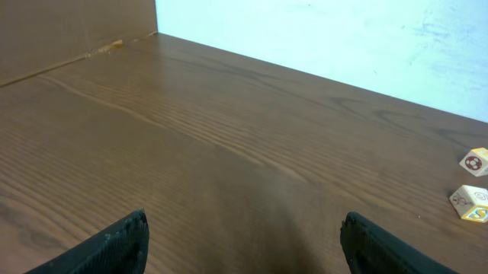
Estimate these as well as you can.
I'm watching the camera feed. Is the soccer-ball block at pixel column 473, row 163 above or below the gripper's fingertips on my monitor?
above
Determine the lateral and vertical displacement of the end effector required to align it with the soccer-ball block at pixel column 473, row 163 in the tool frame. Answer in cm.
right: 34.3cm, down: 12.5cm
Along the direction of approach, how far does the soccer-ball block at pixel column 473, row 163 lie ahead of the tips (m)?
0.244m
